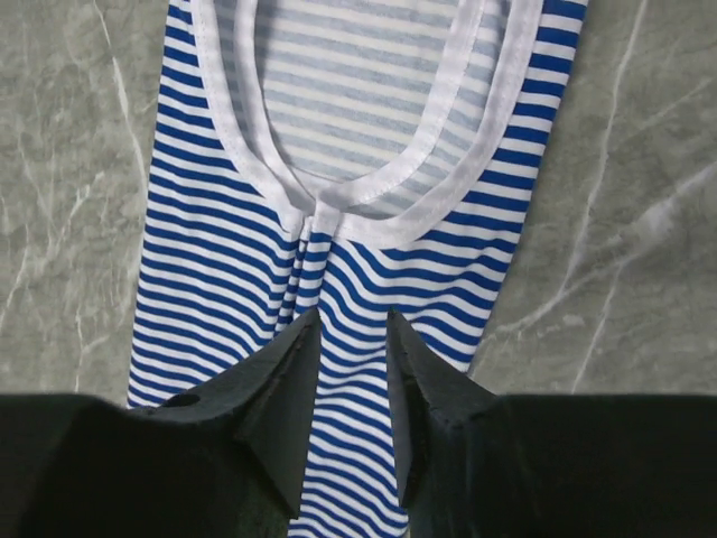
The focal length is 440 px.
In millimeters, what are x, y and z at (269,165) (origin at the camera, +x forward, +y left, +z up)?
(231, 51, 53)

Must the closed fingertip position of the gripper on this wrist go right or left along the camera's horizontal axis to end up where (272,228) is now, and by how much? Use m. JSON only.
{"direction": "left", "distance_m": 0.044}

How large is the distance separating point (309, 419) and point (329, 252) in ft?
0.358

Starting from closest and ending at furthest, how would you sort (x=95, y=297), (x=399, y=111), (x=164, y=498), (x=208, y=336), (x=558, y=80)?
(x=164, y=498) < (x=558, y=80) < (x=399, y=111) < (x=208, y=336) < (x=95, y=297)

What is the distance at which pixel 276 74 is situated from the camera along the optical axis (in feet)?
0.728

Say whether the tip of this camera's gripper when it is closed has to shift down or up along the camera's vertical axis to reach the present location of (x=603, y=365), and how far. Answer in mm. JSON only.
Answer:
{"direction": "down", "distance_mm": 28}

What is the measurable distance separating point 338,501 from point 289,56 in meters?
0.250

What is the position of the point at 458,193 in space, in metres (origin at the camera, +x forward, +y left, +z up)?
(0.204, -0.042, 0.034)

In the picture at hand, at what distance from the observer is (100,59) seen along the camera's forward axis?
0.251m

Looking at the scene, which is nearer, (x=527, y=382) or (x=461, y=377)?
(x=461, y=377)

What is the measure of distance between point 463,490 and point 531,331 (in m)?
0.176

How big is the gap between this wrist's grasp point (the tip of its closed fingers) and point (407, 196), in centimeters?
8.6

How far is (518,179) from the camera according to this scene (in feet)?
0.635

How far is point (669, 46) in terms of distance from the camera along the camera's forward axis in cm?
17.2

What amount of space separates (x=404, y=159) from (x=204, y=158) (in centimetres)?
10.7

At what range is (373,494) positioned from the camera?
0.832ft

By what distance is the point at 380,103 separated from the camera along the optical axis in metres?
0.210

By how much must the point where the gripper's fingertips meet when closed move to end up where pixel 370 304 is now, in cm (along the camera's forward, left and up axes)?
(7.6, -0.7, -0.1)

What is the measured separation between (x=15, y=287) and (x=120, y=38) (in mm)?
192

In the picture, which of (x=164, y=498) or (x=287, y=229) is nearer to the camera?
(x=164, y=498)

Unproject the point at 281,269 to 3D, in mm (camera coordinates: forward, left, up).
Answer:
(229, 44, -1)

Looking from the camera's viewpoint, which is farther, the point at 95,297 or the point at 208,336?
the point at 95,297

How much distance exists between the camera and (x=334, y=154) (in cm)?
22.1

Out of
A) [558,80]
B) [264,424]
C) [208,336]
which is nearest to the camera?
[264,424]

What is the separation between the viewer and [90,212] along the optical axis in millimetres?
275

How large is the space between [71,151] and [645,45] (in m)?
0.311

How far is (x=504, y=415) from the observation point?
3.3 centimetres
